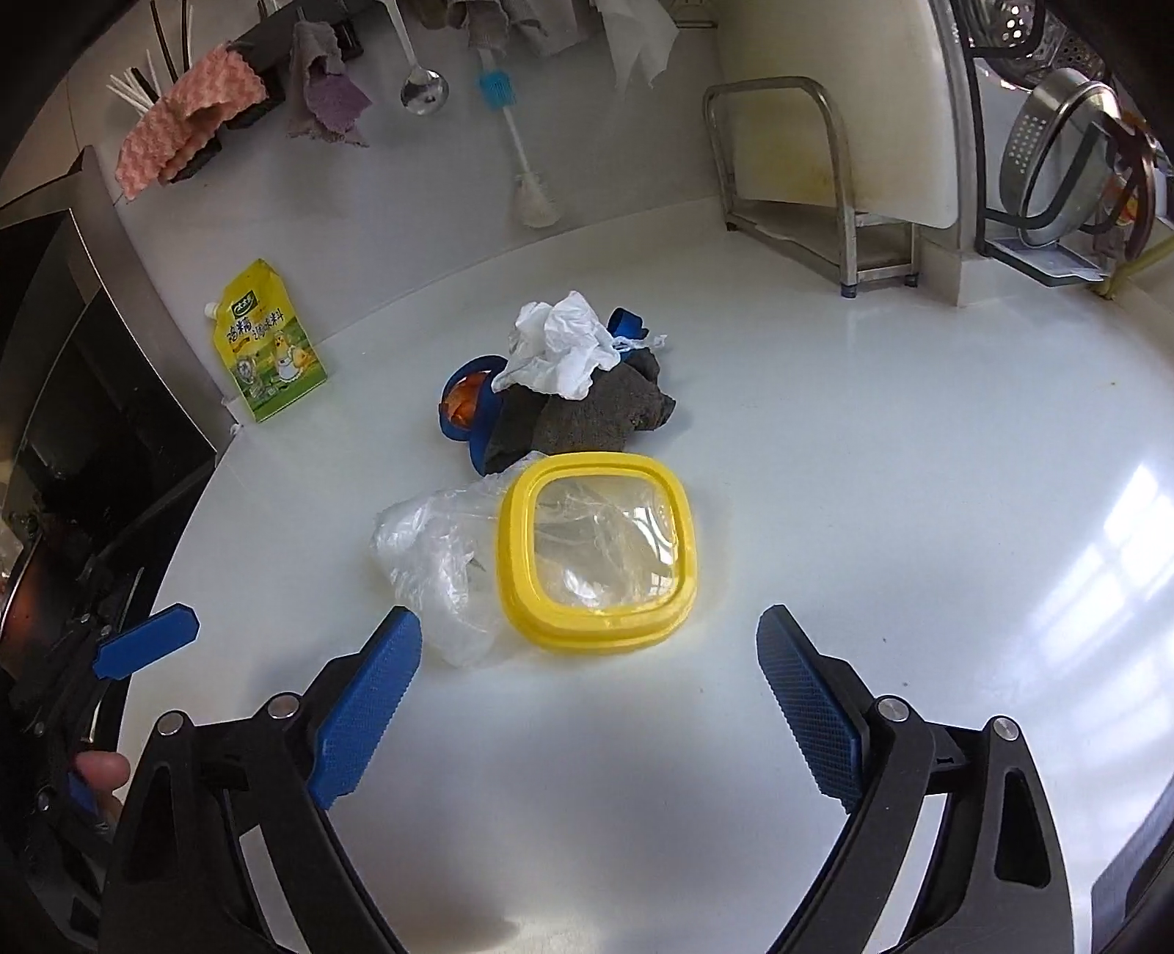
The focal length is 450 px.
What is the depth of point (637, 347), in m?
0.210
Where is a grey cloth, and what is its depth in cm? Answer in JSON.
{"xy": [625, 402], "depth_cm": 19.3}
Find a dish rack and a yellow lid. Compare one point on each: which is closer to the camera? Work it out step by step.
Dish rack: pixel (853, 246), depth ≈ 23.8 cm
Yellow lid: pixel (596, 551), depth ≈ 14.8 cm
Comparison: 14.8 < 23.8
Closer to the camera: yellow lid
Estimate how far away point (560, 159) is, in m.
0.357
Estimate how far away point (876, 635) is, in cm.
12.8
